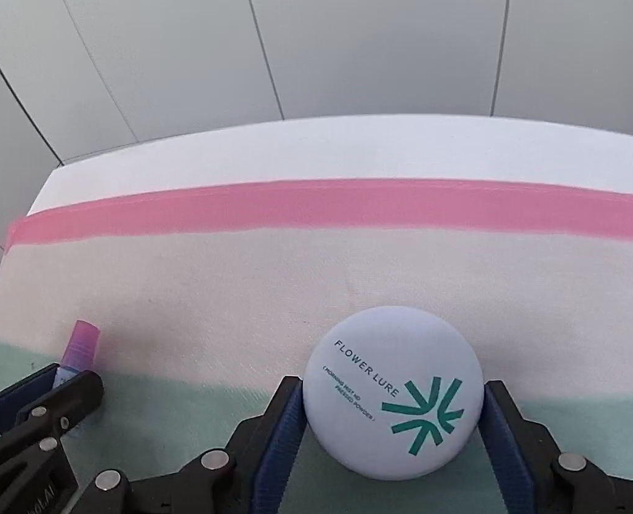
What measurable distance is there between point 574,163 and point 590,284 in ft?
0.28

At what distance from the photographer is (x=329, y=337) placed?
0.386ft

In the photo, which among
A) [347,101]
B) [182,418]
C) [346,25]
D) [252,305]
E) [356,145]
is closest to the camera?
[182,418]

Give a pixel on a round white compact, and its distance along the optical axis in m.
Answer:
(393, 391), 0.103 m

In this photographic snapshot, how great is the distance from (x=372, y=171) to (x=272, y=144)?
7.2cm

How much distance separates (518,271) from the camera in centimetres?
15.4

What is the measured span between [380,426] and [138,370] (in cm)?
13.0

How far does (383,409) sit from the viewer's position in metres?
0.10

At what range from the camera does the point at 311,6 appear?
0.60 m

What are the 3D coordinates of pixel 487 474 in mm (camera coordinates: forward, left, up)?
(112, -60, -80)

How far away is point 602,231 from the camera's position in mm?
155

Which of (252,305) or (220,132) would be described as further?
(220,132)

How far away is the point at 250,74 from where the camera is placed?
761 millimetres

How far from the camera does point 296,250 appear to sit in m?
0.19

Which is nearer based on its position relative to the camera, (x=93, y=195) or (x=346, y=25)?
(x=93, y=195)

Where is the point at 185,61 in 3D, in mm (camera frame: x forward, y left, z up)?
(746, 313, 439)

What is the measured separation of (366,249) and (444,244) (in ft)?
0.12

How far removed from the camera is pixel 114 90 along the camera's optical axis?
2.738 feet
